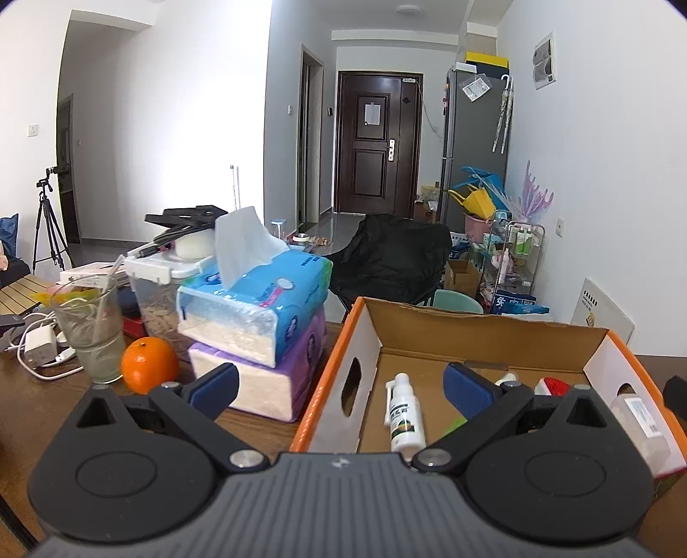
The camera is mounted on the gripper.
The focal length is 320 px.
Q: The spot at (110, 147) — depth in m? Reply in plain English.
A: 2.54 m or so.
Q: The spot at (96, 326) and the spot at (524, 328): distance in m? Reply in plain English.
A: It comes to 0.47 m.
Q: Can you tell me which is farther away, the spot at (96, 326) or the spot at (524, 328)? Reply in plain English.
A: The more distant is the spot at (524, 328).
